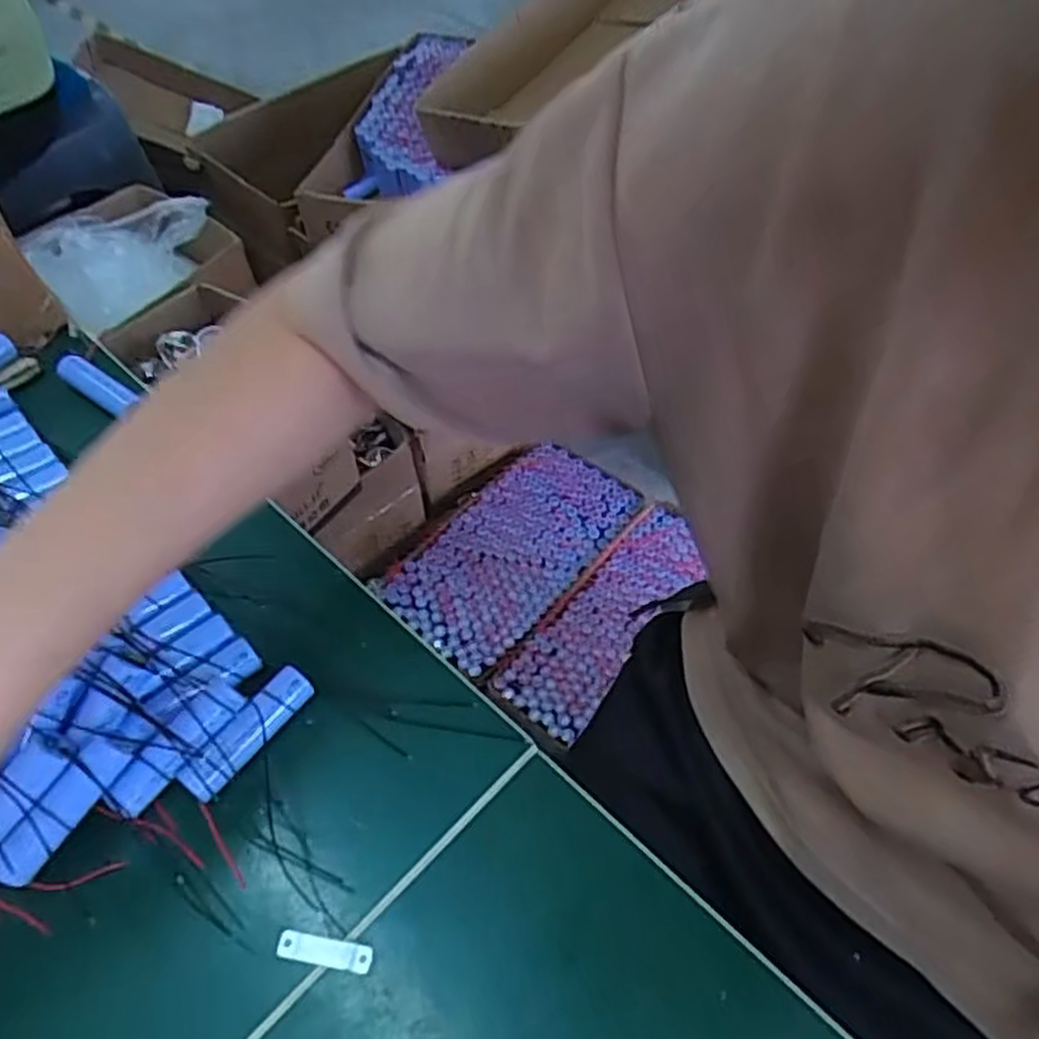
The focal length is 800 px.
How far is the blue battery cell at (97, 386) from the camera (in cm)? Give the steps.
Opposite edges: (59, 359), (130, 409)
Real size ~ 5.3 cm
Apparent size = sqrt((130 - 59)**2 + (409 - 359)**2) = 87 px
Depth = focal length * real size / apparent size = 800 * 5.3 / 87 = 48.7 cm
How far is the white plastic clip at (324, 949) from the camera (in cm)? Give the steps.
Opposite edges: (277, 941), (373, 961)
Real size ~ 3.8 cm
Apparent size = sqrt((373 - 277)**2 + (961 - 941)**2) = 98 px
Depth = focal length * real size / apparent size = 800 * 3.8 / 98 = 31.0 cm
